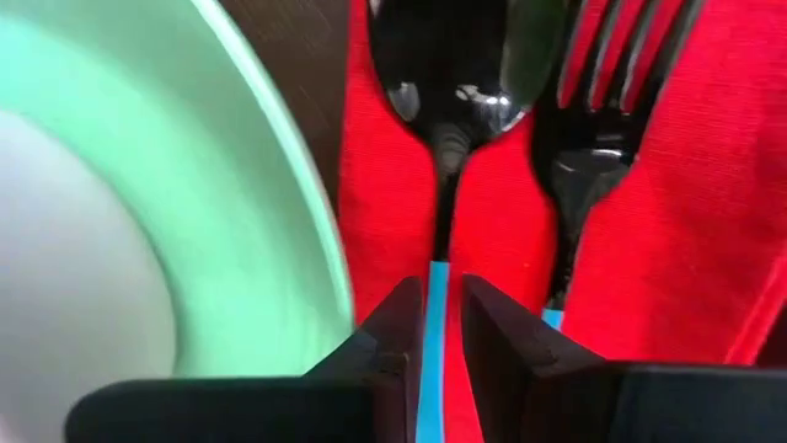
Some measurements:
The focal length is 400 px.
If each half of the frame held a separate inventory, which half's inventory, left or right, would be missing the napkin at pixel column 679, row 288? left
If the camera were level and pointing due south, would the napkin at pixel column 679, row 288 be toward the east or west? west
